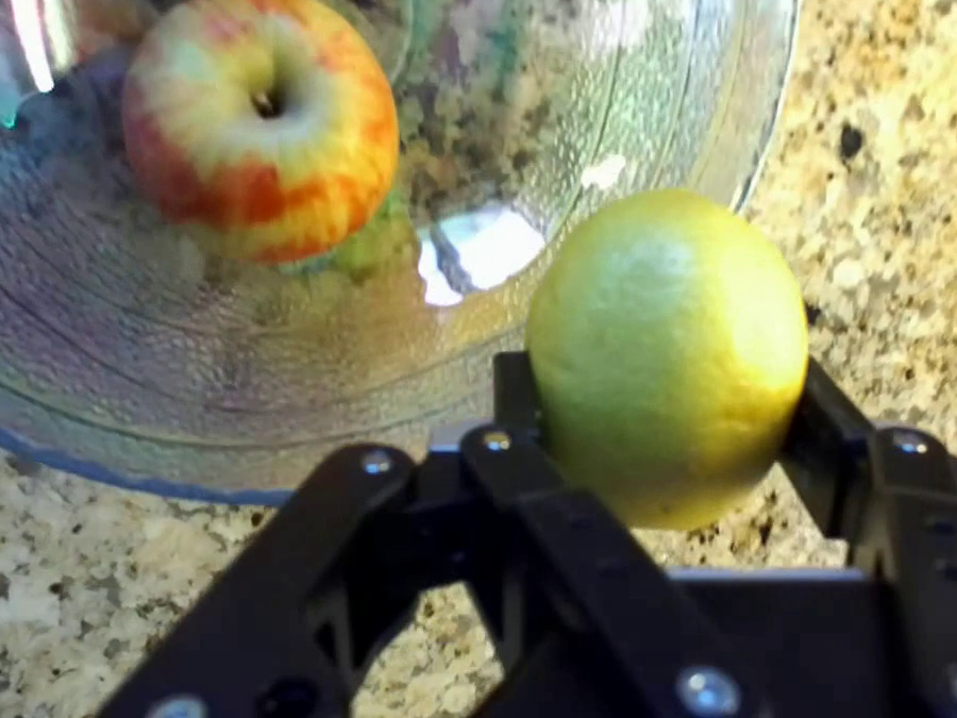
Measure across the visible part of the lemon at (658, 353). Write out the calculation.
Real size ≈ 5.4 cm
Edge pixels: (548, 274), (782, 442)
Size in pixels = √((782 − 548)² + (442 − 274)²) = 288 px
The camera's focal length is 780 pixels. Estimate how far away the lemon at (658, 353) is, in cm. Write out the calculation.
Depth = focal length × real size / size in pixels = 780 × 5.4 / 288 = 14.6 cm
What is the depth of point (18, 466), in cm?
30.1
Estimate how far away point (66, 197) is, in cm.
27.7
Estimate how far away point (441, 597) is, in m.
0.379
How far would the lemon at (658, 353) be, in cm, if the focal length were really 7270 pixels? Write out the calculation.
Depth = focal length × real size / size in pixels = 7270 × 5.4 / 288 = 136.3 cm
